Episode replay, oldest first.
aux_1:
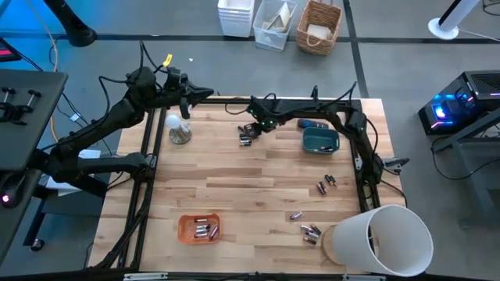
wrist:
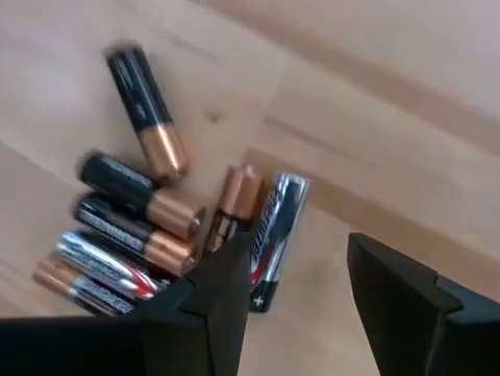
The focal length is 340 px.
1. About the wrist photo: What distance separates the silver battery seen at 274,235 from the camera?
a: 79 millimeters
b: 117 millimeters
b
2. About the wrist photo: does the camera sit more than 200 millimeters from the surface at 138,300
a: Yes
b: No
b
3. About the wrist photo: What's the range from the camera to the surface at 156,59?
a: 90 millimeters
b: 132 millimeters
b
